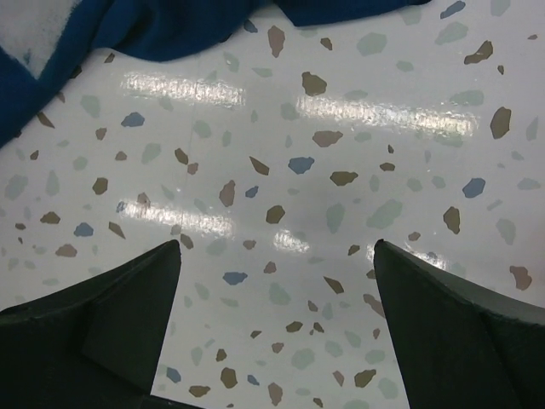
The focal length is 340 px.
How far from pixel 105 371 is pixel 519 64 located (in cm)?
27.4

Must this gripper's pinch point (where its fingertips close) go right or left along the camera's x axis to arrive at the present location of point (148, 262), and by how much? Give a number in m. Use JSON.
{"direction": "left", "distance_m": 0.044}

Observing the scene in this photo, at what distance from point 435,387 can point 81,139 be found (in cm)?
28.8

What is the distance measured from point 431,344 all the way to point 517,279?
186 millimetres

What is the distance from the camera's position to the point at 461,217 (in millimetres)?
233

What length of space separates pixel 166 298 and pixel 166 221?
14.5cm

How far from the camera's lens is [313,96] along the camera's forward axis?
236 mm

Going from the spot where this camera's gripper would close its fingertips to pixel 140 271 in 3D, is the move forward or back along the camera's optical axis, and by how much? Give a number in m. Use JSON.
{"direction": "back", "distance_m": 0.041}

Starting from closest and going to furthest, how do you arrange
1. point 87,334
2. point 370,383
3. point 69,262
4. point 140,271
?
point 87,334 → point 140,271 → point 370,383 → point 69,262

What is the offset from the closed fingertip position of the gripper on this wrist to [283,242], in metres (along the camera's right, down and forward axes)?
(0.004, 0.007, 0.106)

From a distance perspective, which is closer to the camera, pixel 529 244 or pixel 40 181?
pixel 529 244

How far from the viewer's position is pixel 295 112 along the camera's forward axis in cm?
24.0

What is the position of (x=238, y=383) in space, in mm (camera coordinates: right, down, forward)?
(-35, 146, 279)

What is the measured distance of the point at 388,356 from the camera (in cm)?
25.6

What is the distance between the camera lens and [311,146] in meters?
0.24

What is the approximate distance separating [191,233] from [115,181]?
0.246 feet

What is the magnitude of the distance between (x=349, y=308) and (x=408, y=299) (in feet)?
0.49

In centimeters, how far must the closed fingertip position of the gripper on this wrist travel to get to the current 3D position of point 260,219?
10.7

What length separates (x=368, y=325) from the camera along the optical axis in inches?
10.03

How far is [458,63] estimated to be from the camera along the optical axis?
219 mm

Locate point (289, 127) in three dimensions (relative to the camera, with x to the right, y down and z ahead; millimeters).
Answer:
(7, -59, 242)

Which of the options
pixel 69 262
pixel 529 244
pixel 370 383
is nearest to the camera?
pixel 529 244

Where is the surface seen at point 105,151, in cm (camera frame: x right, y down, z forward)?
(-13.9, -4.7, 26.6)

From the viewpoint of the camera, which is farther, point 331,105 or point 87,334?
point 331,105

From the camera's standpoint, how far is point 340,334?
0.850 ft

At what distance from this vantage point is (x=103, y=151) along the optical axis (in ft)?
0.87

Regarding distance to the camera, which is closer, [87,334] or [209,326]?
[87,334]
